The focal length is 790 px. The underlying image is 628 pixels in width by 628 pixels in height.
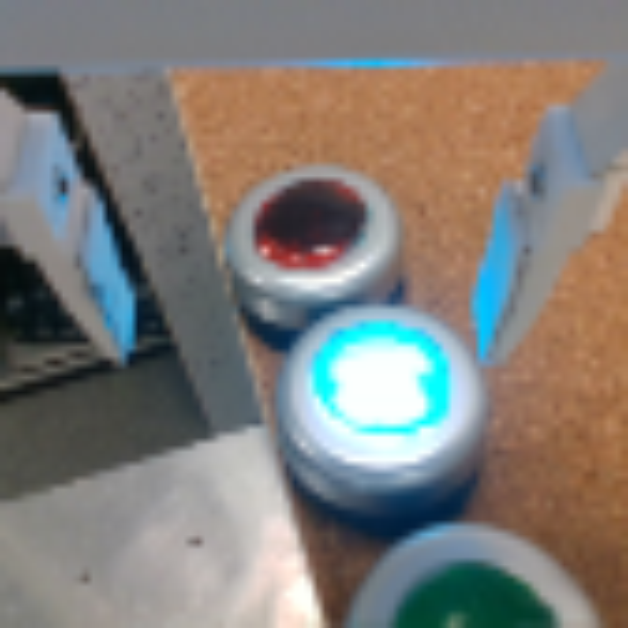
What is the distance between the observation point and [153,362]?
1.999 metres

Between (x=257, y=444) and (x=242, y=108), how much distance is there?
1.503 ft

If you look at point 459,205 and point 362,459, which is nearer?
point 362,459

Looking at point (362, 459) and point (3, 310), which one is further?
point (3, 310)

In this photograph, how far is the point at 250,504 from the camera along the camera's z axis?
75.1cm

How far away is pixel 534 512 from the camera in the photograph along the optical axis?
257 millimetres

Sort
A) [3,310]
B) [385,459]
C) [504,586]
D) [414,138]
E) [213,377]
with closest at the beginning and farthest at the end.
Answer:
[504,586]
[385,459]
[414,138]
[213,377]
[3,310]

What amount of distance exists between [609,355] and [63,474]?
5.714ft

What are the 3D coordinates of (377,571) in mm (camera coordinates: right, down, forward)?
(15, 71, 218)

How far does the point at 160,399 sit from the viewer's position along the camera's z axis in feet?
6.330

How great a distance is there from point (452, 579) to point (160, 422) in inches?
68.95

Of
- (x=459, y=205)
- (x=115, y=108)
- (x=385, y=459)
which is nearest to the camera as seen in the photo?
(x=385, y=459)

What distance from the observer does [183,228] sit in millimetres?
1255

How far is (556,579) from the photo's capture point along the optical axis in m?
0.211

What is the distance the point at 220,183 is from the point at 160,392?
1635 mm

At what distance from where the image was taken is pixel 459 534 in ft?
0.723

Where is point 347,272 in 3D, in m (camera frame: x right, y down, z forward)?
(0.009, -0.015, 0.277)

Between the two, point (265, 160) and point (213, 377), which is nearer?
point (265, 160)

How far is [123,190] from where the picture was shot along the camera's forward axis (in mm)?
1168

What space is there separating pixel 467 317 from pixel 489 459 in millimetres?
61

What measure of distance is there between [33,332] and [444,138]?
1816 millimetres

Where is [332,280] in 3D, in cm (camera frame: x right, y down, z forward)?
(0.4, -1.2, 27.6)

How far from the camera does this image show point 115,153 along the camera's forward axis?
3.660 feet
